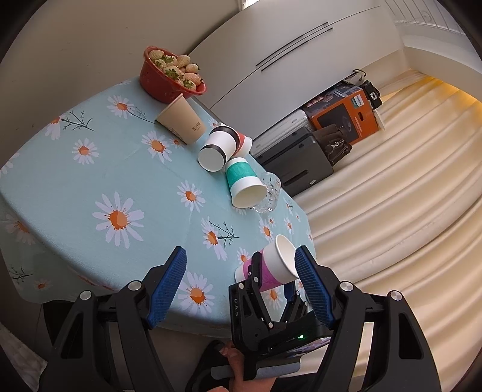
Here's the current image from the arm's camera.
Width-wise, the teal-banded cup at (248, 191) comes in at 6.2 cm.
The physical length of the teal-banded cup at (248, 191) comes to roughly 10.8 cm.
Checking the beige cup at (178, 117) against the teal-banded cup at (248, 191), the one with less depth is the beige cup.
